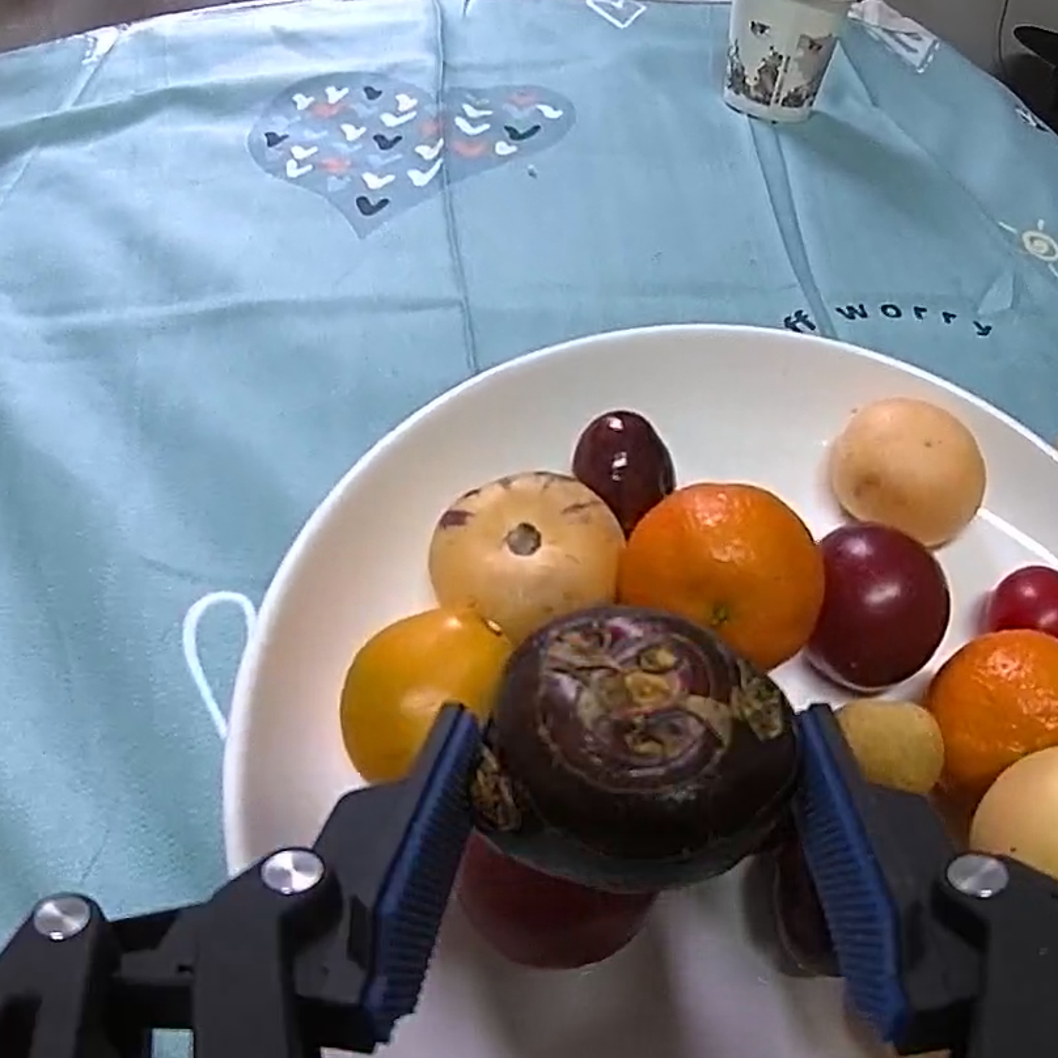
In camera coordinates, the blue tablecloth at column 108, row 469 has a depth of 8 inches.
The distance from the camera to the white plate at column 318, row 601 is 7 inches.
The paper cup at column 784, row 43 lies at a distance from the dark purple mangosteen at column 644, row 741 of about 16 inches.
